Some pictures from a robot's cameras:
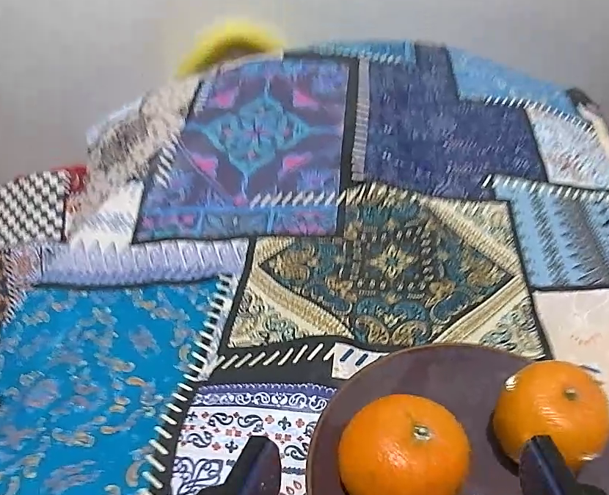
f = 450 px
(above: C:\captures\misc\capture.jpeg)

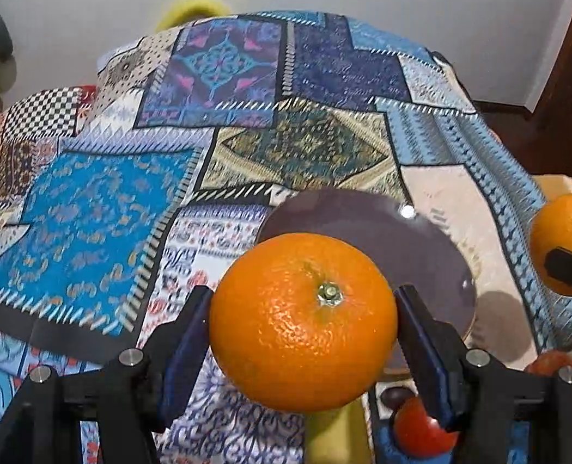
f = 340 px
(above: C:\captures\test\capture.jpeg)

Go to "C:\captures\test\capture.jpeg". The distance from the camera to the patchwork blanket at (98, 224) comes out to 0.294 metres.
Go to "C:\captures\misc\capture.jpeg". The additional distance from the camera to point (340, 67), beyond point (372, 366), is 0.278 metres.
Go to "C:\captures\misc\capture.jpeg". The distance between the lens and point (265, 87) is 0.511 metres.
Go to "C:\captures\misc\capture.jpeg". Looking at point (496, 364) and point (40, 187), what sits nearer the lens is point (496, 364).
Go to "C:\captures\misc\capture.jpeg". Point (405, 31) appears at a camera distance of 1.239 metres.
